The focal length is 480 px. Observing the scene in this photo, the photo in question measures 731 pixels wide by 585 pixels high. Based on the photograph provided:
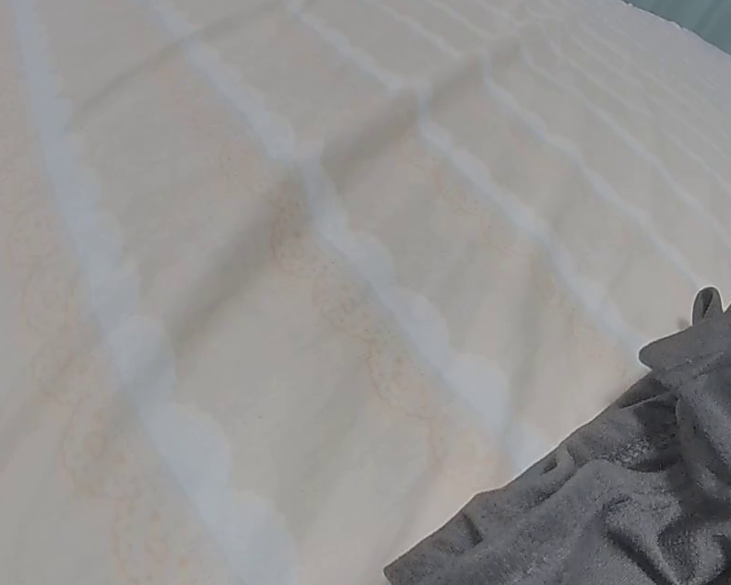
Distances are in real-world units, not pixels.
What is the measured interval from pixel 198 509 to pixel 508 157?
0.678ft

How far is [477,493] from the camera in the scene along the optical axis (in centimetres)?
11.5

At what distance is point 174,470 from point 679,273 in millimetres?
230

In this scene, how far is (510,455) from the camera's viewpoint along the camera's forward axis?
0.12m

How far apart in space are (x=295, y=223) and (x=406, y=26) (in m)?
0.24

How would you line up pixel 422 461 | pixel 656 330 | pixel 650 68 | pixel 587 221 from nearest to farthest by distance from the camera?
pixel 422 461 < pixel 656 330 < pixel 587 221 < pixel 650 68

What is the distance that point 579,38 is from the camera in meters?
0.47

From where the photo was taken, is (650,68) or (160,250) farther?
(650,68)

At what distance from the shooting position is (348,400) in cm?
12.9

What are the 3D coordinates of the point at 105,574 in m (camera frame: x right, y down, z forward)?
(-0.061, 0.055, 0.092)

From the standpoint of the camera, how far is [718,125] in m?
0.44

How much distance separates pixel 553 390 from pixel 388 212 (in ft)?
0.30

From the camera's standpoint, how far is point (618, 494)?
106 mm

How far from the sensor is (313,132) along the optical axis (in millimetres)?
213

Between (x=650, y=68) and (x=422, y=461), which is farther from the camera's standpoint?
(x=650, y=68)

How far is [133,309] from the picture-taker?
139 millimetres

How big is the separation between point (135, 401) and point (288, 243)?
6.9 centimetres

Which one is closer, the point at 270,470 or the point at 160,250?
the point at 270,470

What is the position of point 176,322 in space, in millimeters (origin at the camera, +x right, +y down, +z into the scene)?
(-53, 6, 138)

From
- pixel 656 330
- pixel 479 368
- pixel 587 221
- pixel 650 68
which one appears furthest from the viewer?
pixel 650 68

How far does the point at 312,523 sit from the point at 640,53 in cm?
65.7

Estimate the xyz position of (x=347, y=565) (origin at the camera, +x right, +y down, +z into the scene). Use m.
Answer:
(-0.007, 0.060, 0.099)

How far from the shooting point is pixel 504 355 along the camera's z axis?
0.491 ft
